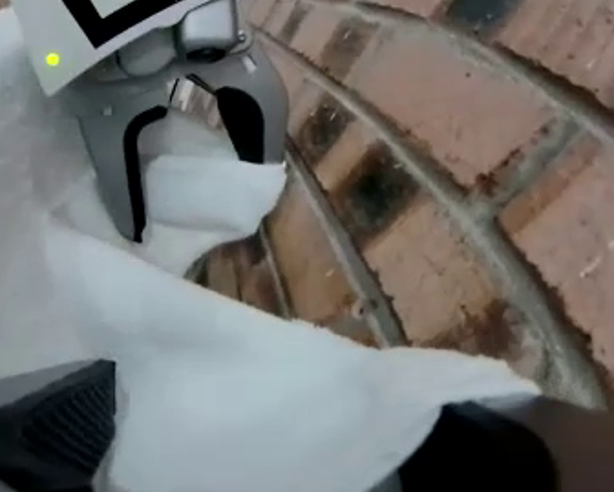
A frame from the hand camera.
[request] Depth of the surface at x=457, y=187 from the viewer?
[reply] Roughly 11.3 centimetres
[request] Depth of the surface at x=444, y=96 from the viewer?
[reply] Roughly 12.0 centimetres
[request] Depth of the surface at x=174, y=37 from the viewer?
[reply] Roughly 10.0 centimetres
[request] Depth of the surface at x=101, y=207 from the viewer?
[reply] Roughly 14.2 centimetres
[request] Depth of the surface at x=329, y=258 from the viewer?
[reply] Roughly 16.7 centimetres
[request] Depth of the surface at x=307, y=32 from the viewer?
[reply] Roughly 22.6 centimetres
